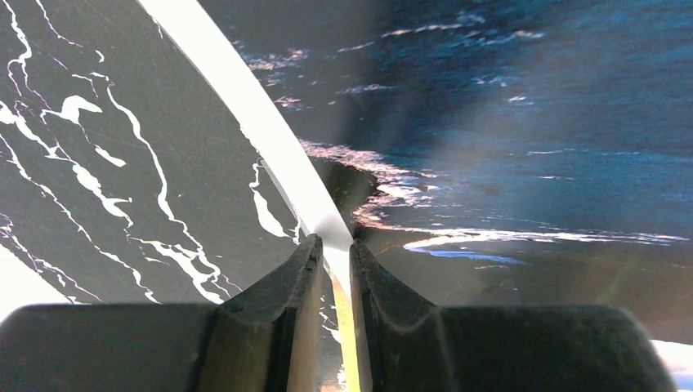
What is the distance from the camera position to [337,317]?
19.4cm

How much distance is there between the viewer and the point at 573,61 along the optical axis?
94mm

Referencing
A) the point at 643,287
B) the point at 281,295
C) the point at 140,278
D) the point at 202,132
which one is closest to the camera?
the point at 281,295

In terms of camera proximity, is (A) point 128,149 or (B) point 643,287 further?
(B) point 643,287

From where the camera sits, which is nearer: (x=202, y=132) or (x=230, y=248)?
(x=202, y=132)

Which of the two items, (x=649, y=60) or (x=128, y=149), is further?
(x=128, y=149)

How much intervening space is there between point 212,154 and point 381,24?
7.4 centimetres

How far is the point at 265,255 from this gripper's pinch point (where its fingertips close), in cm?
3.7

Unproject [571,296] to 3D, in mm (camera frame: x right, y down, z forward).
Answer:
(107, 45, 162)

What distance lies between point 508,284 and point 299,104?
125mm

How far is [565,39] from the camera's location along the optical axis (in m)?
0.091

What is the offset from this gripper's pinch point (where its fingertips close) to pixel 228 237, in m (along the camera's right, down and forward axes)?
(-0.048, -0.001, 0.009)

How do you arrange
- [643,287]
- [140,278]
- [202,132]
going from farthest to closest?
[140,278] → [643,287] → [202,132]

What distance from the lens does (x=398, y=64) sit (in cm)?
10.1

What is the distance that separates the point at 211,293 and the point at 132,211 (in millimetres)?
63

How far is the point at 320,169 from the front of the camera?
0.423 feet

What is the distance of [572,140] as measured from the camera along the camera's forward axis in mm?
110

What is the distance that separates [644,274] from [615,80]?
9.7cm

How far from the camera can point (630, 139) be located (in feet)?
0.353

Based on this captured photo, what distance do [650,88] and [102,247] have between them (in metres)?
0.225

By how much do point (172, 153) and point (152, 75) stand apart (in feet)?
0.097

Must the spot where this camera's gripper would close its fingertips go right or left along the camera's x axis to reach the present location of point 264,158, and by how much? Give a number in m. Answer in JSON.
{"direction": "left", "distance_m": 0.025}

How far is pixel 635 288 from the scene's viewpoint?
0.502 feet

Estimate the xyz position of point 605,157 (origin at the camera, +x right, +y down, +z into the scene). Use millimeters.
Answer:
(86, -14, 113)

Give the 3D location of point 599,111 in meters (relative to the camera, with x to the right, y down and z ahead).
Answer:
(0.076, -0.026, 0.103)

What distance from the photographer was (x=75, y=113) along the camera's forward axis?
12.2cm

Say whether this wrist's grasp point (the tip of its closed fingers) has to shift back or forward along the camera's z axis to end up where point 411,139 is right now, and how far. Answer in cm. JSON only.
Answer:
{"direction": "back", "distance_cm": 3.3}
